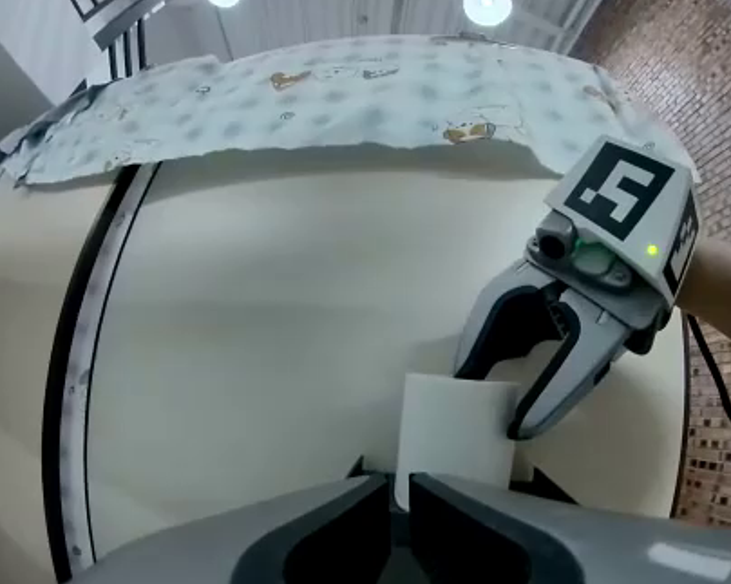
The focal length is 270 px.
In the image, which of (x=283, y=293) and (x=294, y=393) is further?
(x=283, y=293)

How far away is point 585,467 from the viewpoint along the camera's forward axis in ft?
0.621

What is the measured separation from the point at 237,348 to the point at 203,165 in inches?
13.51

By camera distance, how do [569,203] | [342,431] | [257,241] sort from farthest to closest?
[257,241] → [342,431] → [569,203]

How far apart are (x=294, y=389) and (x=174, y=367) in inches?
7.01

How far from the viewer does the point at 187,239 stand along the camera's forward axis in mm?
384

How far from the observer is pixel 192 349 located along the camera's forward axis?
1.035 ft

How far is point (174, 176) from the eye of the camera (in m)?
0.449

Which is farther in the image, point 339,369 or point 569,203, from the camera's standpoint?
point 339,369

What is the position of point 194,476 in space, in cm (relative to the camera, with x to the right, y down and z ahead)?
(-21.6, 21.2, 25.7)

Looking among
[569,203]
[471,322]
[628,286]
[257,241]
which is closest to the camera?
[628,286]

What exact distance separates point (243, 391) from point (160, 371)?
0.143 meters

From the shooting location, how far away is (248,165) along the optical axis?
0.411 meters

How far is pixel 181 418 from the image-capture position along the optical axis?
28.6 centimetres

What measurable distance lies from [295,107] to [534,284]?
43.6cm

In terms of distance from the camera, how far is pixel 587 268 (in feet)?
0.481

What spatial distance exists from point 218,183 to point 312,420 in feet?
1.266

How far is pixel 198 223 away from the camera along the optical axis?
15.36 inches

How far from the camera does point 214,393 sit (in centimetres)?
28.9

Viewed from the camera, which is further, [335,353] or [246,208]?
[246,208]

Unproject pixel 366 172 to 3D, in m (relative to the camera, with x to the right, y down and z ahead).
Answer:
(0.000, -0.160, 0.361)

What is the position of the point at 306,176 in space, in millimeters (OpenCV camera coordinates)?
(-82, -162, 378)

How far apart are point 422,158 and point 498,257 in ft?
0.565
